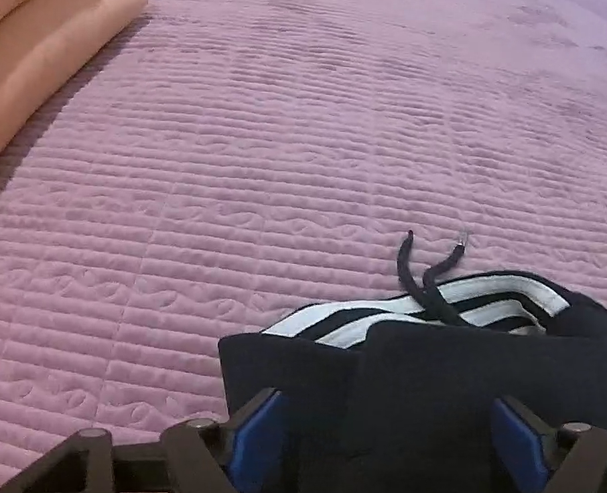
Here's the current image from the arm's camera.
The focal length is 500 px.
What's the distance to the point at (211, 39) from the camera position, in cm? 46.2
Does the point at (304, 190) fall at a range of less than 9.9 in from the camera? nope
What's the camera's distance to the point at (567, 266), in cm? 31.3
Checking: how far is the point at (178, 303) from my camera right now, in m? 0.264
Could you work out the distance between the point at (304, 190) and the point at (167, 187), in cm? 9.2
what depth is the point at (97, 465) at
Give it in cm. 8.1
